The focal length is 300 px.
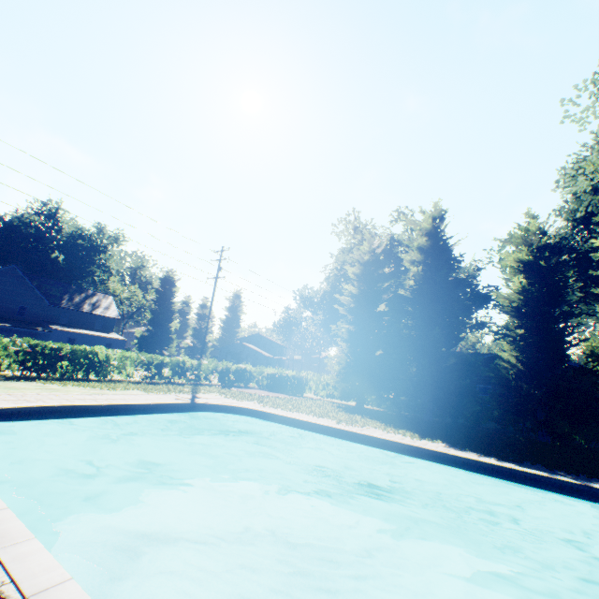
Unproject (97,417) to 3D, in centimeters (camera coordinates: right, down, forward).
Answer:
(-678, 398, 1007)

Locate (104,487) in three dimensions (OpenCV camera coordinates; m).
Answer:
(-6.64, 6.39, 10.20)

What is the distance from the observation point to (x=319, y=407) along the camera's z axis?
17344mm

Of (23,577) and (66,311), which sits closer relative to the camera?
(23,577)

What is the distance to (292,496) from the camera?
38.1 feet

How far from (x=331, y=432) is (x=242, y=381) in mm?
16454

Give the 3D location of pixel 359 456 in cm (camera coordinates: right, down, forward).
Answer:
(218, 567, 1083)

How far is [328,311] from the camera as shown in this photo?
1494 inches

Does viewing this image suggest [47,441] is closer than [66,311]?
Yes

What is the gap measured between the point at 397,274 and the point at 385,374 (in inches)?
896

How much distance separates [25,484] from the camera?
8492 mm

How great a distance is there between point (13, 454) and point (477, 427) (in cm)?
2139

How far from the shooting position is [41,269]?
53.4 meters

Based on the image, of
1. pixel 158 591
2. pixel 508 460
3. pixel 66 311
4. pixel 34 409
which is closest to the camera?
pixel 158 591

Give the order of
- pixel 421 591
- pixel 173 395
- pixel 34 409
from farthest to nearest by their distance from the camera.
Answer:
pixel 173 395, pixel 34 409, pixel 421 591

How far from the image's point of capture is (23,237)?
5588 cm

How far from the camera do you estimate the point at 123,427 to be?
10.8 m

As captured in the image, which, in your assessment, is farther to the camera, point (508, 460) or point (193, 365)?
point (193, 365)

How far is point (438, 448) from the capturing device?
982 centimetres

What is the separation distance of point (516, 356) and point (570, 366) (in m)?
9.64

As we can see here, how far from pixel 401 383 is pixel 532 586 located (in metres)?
9.90

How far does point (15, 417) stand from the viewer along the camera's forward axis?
8.29 metres

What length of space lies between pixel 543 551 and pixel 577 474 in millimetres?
2411
